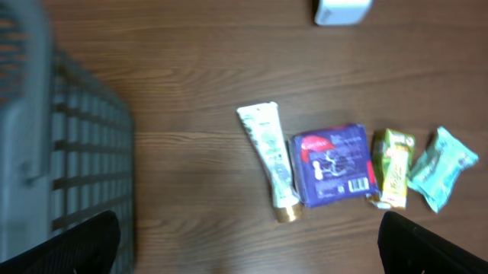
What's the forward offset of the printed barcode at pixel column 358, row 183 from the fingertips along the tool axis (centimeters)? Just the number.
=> 26.2
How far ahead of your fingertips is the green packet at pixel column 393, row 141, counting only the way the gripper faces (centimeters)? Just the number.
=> 31.0
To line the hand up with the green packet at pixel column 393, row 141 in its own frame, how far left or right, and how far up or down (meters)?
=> right by 0.258 and down by 0.122
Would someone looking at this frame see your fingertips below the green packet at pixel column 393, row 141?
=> yes
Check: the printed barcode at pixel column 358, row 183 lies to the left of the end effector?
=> no
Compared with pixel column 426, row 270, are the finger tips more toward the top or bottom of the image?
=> top
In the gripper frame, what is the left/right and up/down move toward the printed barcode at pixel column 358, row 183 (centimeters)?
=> right by 18.8 and down by 17.6
